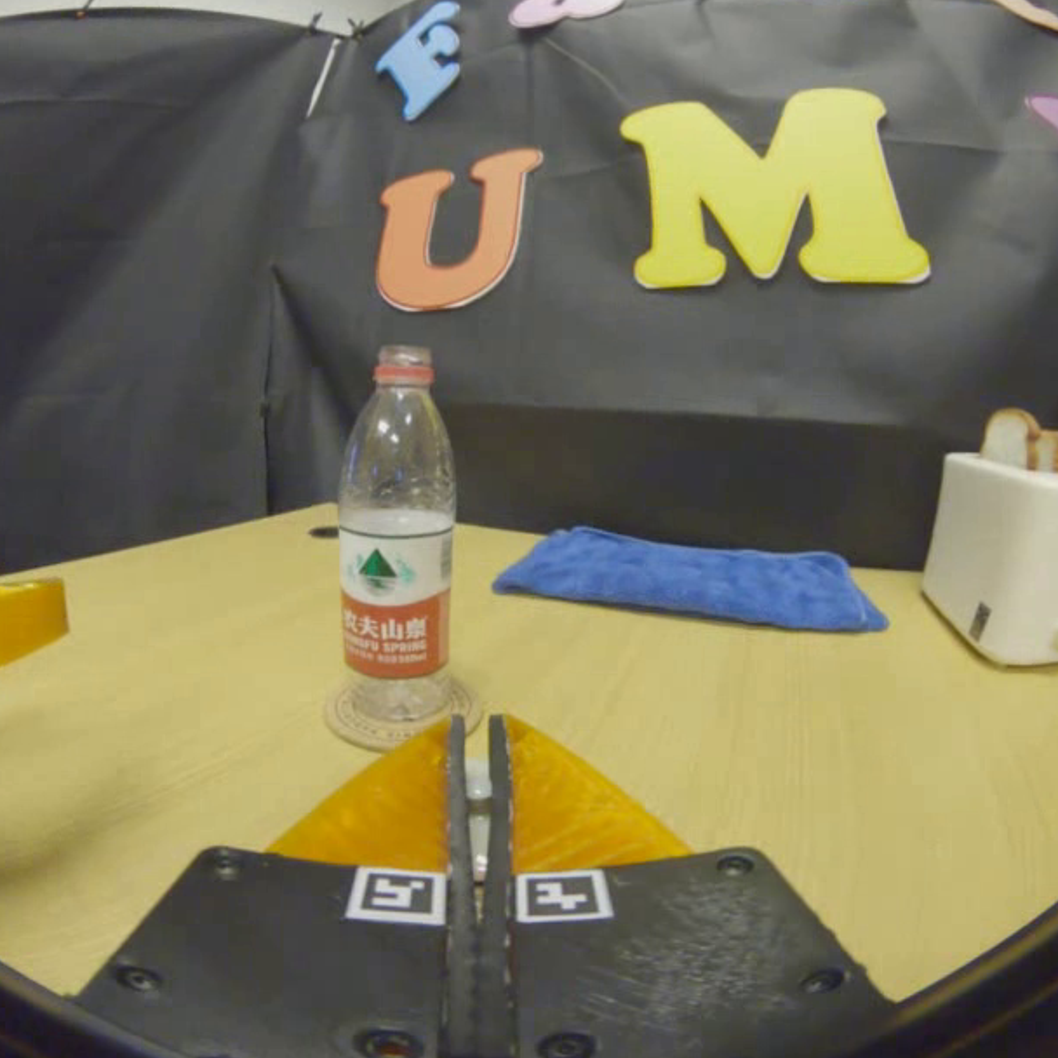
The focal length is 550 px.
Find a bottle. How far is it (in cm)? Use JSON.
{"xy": [397, 479], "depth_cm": 26.6}
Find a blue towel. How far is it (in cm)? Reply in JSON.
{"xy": [768, 589], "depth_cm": 44.5}
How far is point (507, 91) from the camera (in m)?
0.748
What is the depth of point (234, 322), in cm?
100.4
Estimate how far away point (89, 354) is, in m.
0.849
